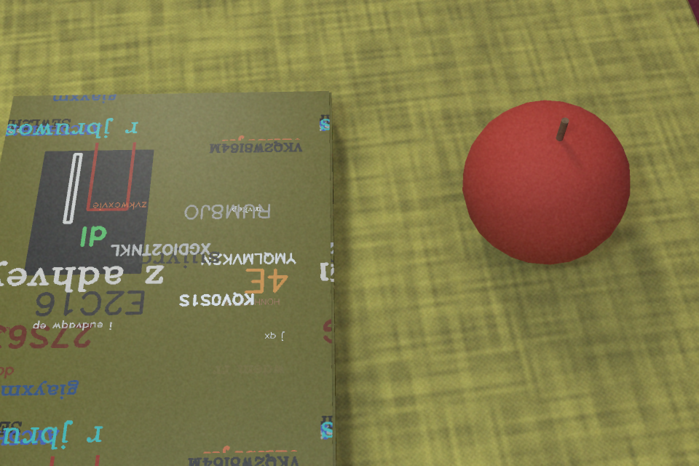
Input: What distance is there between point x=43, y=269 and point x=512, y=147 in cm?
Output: It comes to 17.3 cm.
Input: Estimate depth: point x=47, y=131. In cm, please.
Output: Close to 37.2 cm.
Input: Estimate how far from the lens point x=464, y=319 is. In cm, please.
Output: Maybe 35.3 cm.
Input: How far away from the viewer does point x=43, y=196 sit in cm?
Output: Depth: 35.7 cm.
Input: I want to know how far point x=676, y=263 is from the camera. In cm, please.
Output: The depth is 36.5 cm.
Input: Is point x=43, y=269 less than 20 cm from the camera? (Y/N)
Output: N
